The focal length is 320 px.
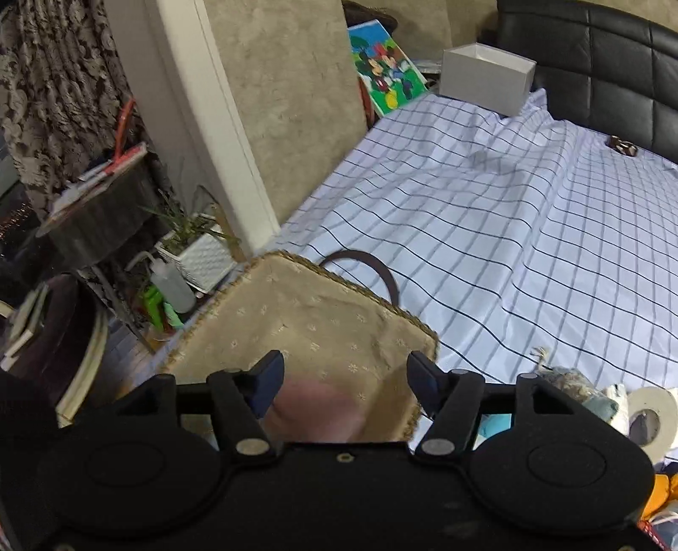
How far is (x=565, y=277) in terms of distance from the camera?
1.135 feet

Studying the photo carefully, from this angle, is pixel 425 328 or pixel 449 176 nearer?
pixel 425 328

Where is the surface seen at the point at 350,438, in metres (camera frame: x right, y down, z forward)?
(0.003, 0.146, 0.274)

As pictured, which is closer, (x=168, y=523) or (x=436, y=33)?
(x=168, y=523)

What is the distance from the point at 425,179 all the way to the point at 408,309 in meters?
0.279

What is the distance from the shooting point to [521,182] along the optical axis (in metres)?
0.415

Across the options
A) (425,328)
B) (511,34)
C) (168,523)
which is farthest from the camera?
(511,34)

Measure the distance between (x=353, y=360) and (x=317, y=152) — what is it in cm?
46.4

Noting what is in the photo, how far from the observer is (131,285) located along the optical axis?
0.917 m

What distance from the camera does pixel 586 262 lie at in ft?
1.148

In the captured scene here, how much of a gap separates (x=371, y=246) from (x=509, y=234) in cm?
18.3

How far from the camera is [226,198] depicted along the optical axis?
1.667 ft

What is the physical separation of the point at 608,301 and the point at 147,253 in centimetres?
77.9

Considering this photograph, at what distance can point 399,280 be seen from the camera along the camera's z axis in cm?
36.6

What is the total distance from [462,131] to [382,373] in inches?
21.47

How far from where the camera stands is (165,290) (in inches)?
23.58

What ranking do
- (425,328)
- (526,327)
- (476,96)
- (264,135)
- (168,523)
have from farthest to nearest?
(476,96) → (264,135) → (526,327) → (425,328) → (168,523)

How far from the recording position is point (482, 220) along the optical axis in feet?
1.311

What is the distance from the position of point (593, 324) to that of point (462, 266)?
0.188 metres

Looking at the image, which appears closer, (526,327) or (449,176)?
(526,327)

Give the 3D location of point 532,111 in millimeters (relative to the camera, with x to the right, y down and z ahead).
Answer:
(450, -417, 592)

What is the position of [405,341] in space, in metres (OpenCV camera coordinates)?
(0.052, 0.052, 0.276)

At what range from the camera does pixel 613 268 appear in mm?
331
